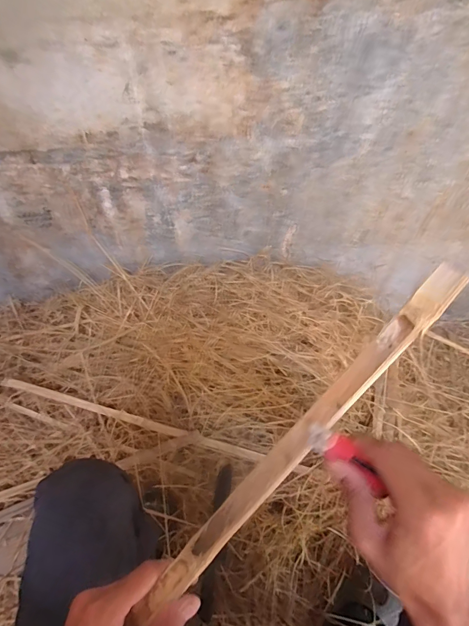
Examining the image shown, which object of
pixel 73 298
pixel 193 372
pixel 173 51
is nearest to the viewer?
pixel 173 51

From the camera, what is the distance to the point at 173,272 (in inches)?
38.63

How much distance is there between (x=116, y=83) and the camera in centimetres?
66.3

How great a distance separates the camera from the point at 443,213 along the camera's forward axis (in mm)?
881

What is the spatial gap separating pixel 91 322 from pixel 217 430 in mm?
431

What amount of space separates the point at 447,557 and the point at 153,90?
2.510 ft

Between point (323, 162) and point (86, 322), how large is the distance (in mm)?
681

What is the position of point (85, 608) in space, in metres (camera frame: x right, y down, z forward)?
(-0.113, 0.224, 0.276)

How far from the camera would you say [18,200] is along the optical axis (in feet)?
2.788

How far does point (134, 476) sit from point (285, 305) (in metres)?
0.506

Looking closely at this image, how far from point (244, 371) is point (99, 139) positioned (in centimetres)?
57.1

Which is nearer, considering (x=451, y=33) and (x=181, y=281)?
(x=451, y=33)

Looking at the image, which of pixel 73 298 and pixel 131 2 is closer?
pixel 131 2

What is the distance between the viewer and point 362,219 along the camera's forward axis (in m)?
0.890

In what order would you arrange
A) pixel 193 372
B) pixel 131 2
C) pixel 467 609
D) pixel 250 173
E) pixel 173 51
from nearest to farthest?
1. pixel 467 609
2. pixel 131 2
3. pixel 173 51
4. pixel 250 173
5. pixel 193 372

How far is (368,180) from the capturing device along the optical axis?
814 mm

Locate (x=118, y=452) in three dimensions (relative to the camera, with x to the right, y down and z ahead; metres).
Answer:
(-0.269, 0.325, 0.864)

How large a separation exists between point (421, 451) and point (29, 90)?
1.090 m

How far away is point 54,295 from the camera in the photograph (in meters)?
1.046

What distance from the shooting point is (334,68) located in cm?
64.7

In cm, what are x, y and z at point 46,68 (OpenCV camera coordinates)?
(-30.3, -39.1, 62.7)

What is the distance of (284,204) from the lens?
853 millimetres
